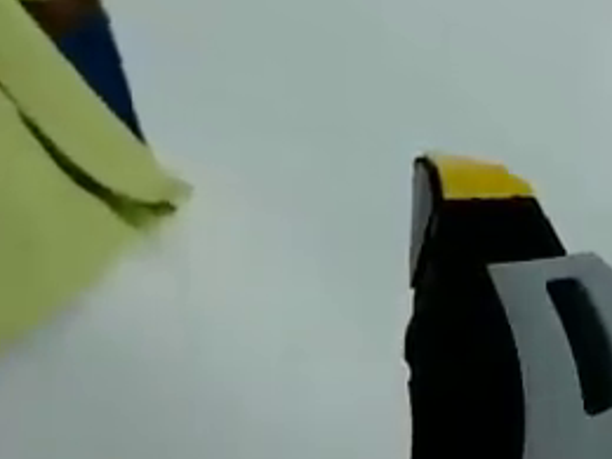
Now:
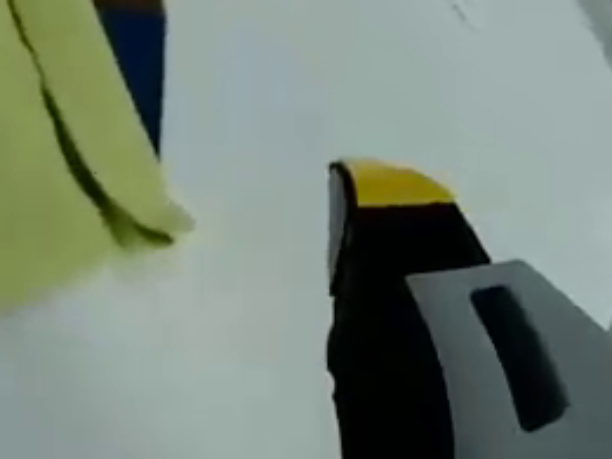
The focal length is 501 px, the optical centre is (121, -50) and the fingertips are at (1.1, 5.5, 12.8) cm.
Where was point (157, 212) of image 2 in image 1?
[156, 187]
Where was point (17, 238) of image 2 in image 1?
[42, 251]
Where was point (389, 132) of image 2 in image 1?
[367, 61]
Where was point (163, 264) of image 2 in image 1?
[176, 232]
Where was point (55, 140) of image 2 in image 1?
[46, 155]
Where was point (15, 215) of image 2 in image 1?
[33, 232]
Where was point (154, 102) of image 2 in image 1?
[121, 92]
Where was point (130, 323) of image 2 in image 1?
[159, 298]
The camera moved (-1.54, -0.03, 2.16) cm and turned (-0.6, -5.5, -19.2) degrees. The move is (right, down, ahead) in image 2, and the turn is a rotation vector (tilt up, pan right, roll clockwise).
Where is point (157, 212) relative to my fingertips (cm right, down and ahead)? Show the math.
Same point in image 1: (156, 187)
Lens distortion: too large to triangulate
Depth ≈ 19.0 cm
Right of the camera ≈ 1.5 cm
Down from the camera ≈ 11.0 cm
Offset = (right, down, depth) − fingertips = (1.5, 11.0, 19.0) − (1.1, 5.5, 12.8) = (0.4, 5.5, 6.2) cm
Would closing now pinch that exact spot? no
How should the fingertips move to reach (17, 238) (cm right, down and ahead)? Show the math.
Same point in image 1: (42, 251)
Lens distortion: significant, but it mostly cancels in the depth
Without the rotation = (42, 251) rotated by (0.6, 5.5, 19.2) degrees = (-1, 205)
Shift in y = 205 − 238 = -33 px
Pixels from centre = 205 − (-50) = 255 px
Depth = (focal length × move down − pixels from centre × move ahead) ÷ shift = (501 × (-0.03) − 255 × 2.16) ÷ (-33) = (-15.03 − 550.8) ÷ (-33) = -565.83 ÷ (-33) = 17.1 cm
Right of the camera ≈ -4.1 cm
Down from the camera ≈ 11.4 cm
Offset = (right, down, depth) − fingertips = (-4.1, 11.4, 17.1) − (1.1, 5.5, 12.8) = (-5.2, 5.9, 4.3) cm
Would closing now pinch that exact spot? no
